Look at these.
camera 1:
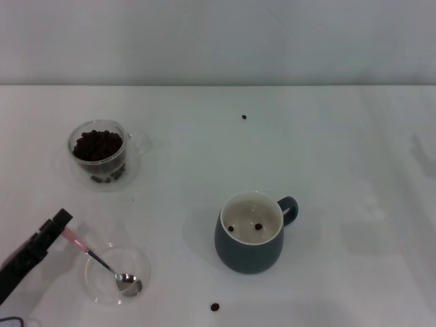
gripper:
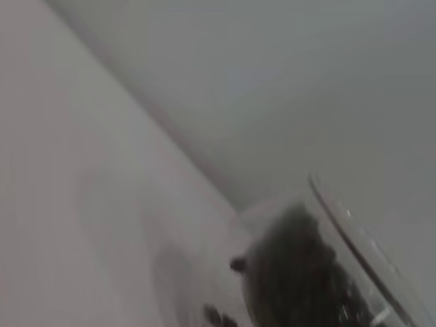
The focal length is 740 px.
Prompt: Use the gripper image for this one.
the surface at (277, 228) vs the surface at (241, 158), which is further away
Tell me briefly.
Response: The surface at (241, 158).

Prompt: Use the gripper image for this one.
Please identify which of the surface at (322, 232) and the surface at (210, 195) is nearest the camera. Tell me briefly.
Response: The surface at (322, 232), by the look of it.

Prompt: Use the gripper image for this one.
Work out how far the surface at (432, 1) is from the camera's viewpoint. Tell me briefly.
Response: Approximately 460mm.

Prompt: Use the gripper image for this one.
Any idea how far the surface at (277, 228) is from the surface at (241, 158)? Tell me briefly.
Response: I get 223mm.

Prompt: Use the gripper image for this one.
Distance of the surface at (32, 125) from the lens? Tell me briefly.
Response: It's roughly 312mm from the lens.

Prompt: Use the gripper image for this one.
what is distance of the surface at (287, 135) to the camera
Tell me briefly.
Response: The surface at (287, 135) sits about 501mm away.

